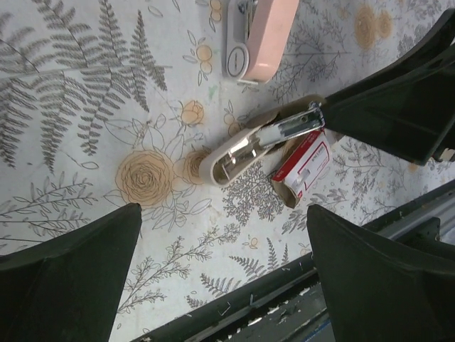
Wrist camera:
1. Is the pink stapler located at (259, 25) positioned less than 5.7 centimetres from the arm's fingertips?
nope
